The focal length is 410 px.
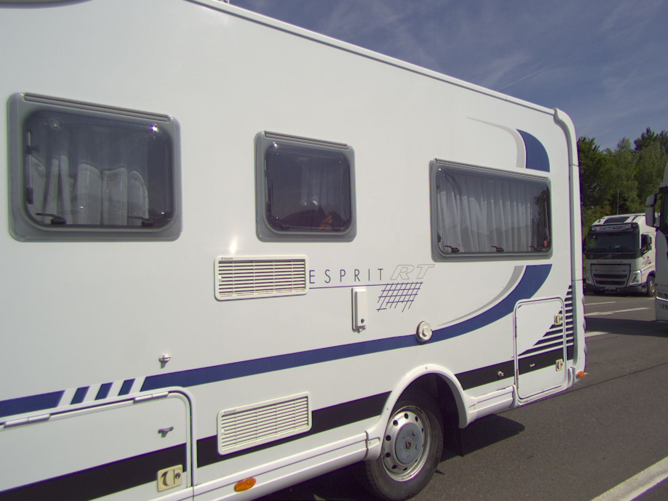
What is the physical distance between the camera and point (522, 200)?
337cm

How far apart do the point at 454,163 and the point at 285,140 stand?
4.01ft

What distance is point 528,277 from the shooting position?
316cm

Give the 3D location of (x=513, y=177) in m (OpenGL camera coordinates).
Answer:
(1.33, 0.52, -3.13)

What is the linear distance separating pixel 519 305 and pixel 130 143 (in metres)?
2.75

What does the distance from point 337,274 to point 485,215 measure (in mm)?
1497

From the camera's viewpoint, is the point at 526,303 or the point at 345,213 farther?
the point at 526,303

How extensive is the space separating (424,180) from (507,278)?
3.29 ft

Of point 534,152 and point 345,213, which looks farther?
point 534,152

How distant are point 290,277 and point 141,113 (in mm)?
934

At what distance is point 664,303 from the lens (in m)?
9.22

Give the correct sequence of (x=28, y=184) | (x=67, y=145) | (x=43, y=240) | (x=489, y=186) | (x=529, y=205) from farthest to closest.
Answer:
(x=529, y=205), (x=489, y=186), (x=67, y=145), (x=28, y=184), (x=43, y=240)

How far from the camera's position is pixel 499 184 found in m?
3.20

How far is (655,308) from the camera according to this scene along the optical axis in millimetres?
9293

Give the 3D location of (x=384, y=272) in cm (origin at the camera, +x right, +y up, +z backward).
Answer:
(28, -12, -232)

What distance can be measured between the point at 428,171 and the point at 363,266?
0.75 m

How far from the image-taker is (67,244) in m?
1.35

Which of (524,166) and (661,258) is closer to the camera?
(524,166)

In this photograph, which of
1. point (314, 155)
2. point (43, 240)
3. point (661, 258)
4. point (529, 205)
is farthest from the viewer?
point (661, 258)

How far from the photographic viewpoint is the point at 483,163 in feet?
9.44

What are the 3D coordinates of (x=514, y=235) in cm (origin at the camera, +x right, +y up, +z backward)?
(140, 11, -328)

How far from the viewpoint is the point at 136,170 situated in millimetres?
1702

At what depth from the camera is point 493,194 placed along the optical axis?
123 inches
